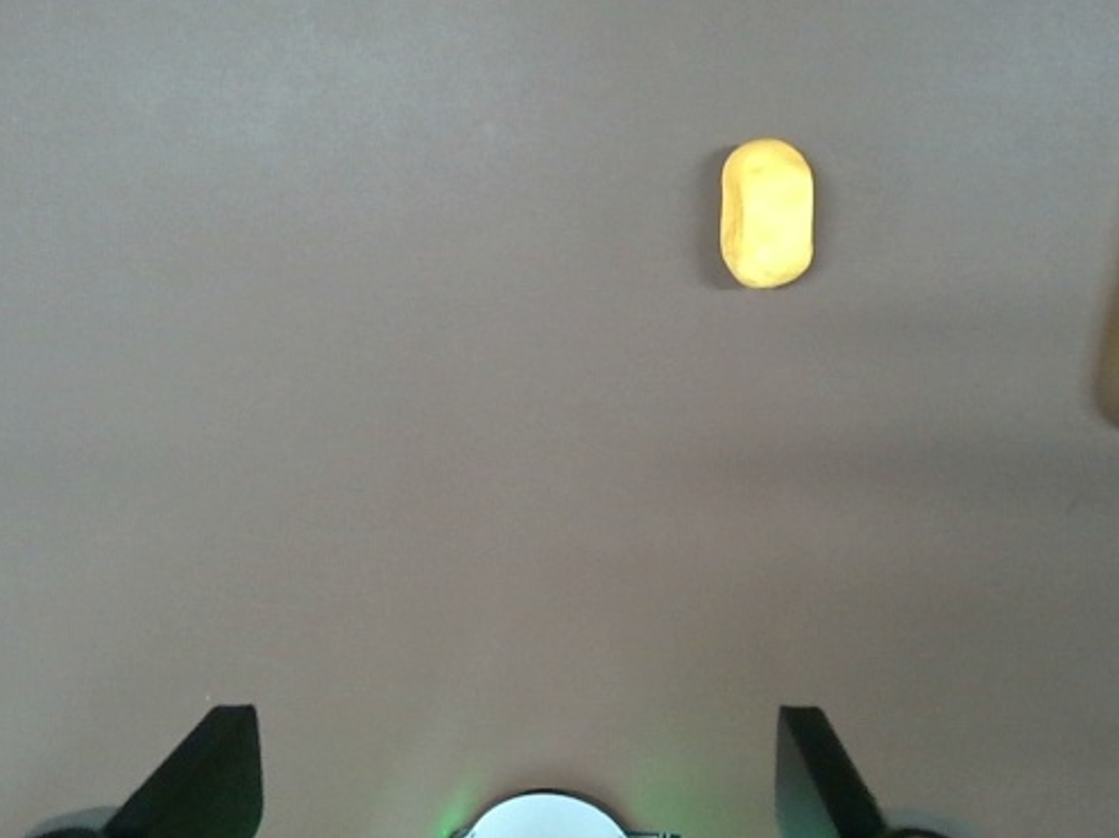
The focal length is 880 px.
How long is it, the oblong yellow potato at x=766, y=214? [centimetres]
9 cm

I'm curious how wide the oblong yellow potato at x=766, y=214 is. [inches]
2 in

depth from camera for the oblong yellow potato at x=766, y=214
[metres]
0.55 m

